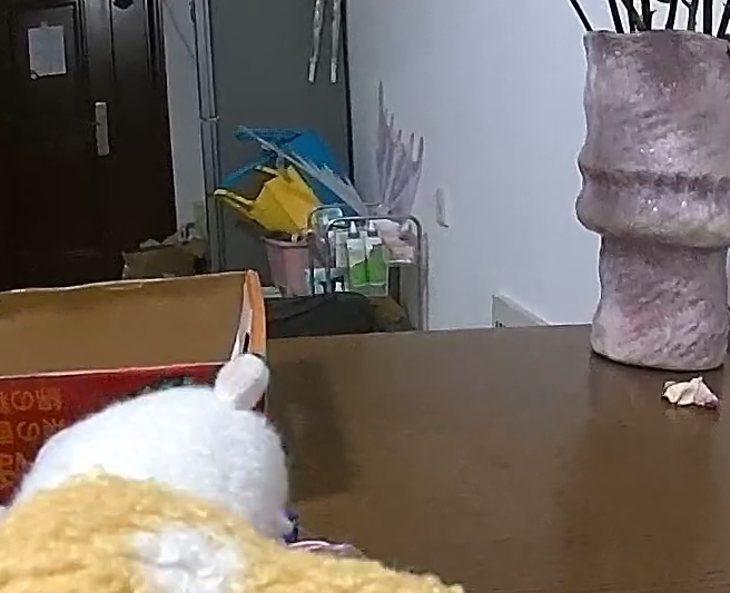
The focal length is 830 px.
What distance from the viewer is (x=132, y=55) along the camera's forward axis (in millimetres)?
4532

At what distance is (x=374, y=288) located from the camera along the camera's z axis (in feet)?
6.716

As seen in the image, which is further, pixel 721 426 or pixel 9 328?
pixel 9 328

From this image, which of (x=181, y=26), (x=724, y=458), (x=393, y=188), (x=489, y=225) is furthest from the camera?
(x=181, y=26)

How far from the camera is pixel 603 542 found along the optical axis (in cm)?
33.3

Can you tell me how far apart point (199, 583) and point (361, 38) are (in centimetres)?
279.8

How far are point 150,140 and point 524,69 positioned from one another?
3.628m

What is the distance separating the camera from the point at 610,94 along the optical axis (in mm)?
553

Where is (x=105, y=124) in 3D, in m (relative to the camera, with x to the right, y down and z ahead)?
(-1.462, -1.030, 4.570)

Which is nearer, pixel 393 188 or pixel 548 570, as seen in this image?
pixel 548 570

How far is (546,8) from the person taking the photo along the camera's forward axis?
126.8 cm

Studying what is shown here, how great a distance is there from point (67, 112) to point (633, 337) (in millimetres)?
4497

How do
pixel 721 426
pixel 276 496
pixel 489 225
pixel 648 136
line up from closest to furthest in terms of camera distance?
pixel 276 496 < pixel 721 426 < pixel 648 136 < pixel 489 225

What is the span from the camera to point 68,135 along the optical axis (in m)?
4.532

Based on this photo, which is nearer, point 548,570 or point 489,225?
point 548,570

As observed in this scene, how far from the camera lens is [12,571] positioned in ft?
0.326

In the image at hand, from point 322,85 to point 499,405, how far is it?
269.0cm

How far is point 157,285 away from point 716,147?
1.298 feet

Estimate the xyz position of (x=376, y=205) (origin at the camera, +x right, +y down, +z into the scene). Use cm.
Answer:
(4.1, -29.3, 266.3)

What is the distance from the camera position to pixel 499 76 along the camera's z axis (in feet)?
4.961

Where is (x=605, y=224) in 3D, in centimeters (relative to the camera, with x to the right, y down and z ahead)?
(17.2, -5.5, 57.4)

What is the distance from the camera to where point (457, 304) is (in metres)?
1.877

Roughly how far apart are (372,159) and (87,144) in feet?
8.225
